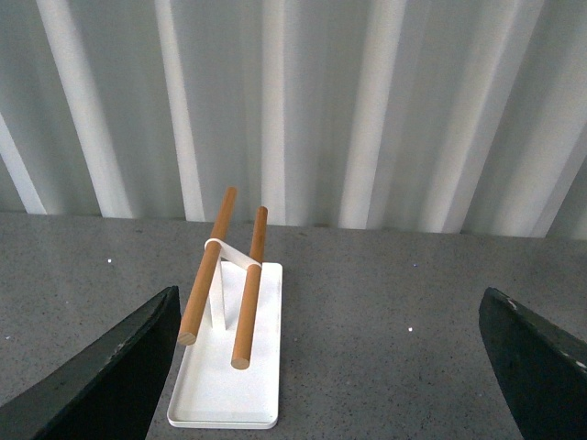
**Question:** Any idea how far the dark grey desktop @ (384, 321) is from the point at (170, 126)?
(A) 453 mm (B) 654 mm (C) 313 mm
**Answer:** (A)

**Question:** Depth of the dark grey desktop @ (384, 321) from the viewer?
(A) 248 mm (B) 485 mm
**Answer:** (B)

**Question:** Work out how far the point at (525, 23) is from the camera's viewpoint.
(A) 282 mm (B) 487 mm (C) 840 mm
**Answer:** (B)

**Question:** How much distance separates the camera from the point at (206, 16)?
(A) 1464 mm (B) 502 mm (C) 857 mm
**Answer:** (B)

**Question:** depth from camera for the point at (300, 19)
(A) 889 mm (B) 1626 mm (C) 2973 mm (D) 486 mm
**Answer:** (D)

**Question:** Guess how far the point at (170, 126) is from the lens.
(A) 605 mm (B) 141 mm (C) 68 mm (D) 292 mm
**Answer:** (A)

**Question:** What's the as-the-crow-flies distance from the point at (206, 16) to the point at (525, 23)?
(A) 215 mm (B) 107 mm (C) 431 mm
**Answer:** (C)

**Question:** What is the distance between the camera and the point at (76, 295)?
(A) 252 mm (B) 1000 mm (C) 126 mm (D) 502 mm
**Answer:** (D)

